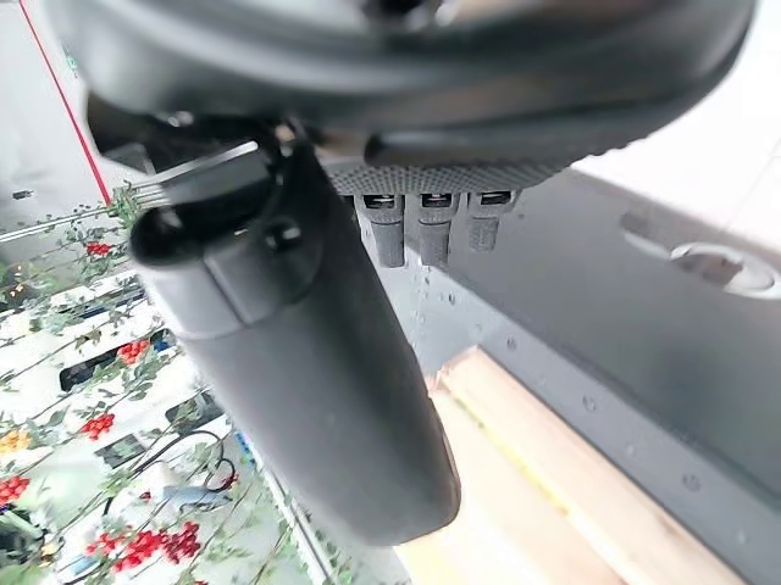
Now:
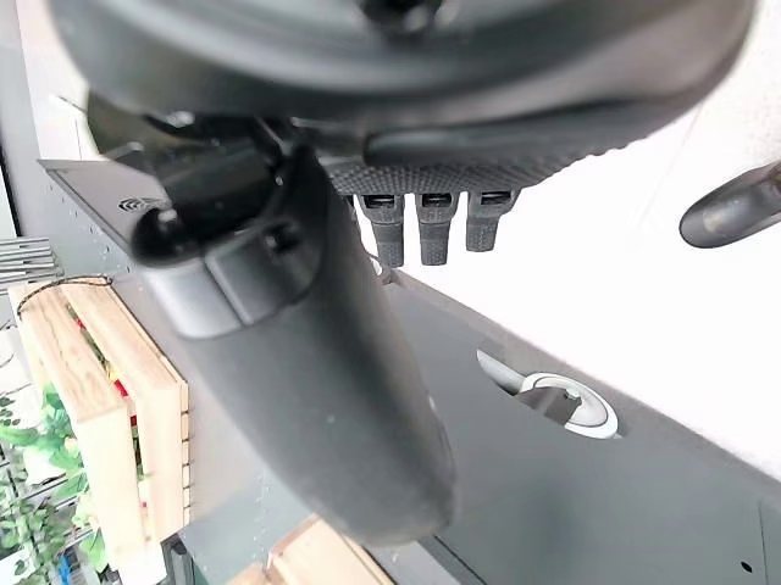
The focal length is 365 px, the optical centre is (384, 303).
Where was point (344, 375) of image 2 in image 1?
on the gripper
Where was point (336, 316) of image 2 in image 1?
on the gripper
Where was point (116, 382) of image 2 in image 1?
hidden
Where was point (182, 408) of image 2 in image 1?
hidden
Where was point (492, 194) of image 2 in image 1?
on the gripper
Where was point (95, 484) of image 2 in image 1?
hidden
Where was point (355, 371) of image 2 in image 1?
on the gripper
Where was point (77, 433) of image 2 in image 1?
hidden
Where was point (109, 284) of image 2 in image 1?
hidden
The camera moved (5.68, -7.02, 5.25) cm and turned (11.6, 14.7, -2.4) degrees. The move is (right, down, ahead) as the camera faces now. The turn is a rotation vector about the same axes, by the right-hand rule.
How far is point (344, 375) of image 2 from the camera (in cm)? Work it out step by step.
Match in image 1: it moves with the camera, so can't triangulate
Depth by eye: about 6.7 cm
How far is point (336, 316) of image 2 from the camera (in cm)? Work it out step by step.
Match in image 1: it moves with the camera, so can't triangulate
Depth by eye: about 6.4 cm
